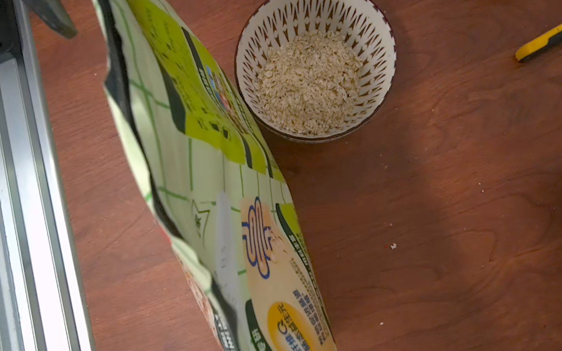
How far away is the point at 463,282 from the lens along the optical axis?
0.27m

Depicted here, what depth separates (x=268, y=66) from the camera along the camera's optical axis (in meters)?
0.28

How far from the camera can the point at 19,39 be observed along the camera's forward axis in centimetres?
33.0

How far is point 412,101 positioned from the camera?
301mm

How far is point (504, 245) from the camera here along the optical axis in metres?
0.27

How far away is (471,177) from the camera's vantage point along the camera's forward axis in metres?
0.28

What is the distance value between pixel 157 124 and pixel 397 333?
0.25 metres

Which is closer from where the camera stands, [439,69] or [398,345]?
[398,345]

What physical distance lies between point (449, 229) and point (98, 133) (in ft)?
1.03

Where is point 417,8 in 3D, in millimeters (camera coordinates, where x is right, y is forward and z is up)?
(119, 319, 136)

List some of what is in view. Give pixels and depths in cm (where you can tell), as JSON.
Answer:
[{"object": "white lattice bowl", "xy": [314, 9], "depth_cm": 27.9}, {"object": "pouch", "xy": [209, 162]}]

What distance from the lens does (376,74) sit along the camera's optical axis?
10.56 inches

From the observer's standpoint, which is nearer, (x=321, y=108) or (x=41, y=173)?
(x=321, y=108)

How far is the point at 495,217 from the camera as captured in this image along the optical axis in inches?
10.92

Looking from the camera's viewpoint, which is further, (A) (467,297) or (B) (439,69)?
(B) (439,69)

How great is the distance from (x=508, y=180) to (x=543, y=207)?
0.03 m

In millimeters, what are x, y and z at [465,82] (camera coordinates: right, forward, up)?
(154, 302, 72)
